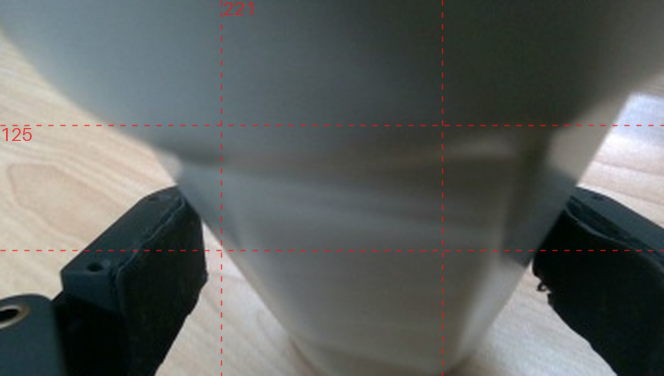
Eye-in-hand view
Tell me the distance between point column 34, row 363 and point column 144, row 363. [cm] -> 2.0
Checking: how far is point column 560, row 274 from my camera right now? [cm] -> 8.3
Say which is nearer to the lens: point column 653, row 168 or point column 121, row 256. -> point column 121, row 256
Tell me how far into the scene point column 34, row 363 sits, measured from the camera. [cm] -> 5.3
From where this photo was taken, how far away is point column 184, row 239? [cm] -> 8.3
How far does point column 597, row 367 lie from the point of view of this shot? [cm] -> 12.0
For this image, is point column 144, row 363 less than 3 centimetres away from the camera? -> no
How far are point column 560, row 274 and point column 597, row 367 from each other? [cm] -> 5.8
